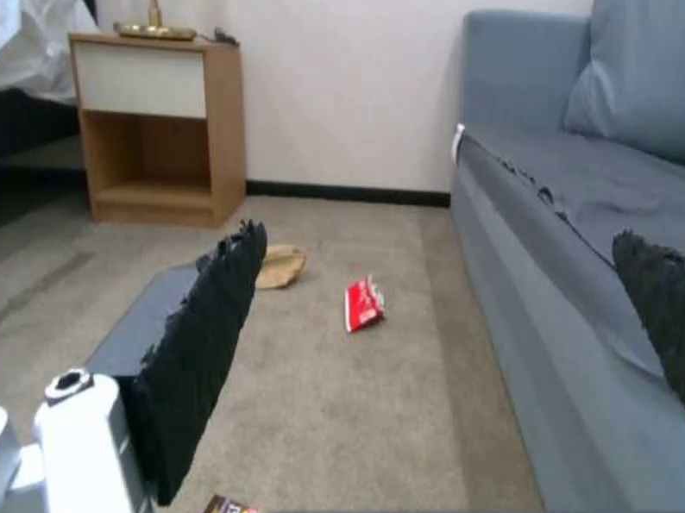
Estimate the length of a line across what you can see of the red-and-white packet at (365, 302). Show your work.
Physical size ≈ 10.0 cm
Edge pixels: (344, 310), (382, 296)
Size in the image = √((382 − 344)² + (310 − 296)²) = 40 px
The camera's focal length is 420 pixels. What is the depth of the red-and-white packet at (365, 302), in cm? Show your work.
Distance from the camera = focal length × physical size ÷ size in the image = 420 × 10.0 ÷ 40 = 105.0 cm
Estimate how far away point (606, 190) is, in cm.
73.7
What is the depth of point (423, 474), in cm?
66.5
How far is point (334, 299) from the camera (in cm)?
107.5
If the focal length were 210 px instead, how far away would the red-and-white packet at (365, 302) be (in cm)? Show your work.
Distance from the camera = focal length × physical size ÷ size in the image = 210 × 10.0 ÷ 40 = 52.5 cm
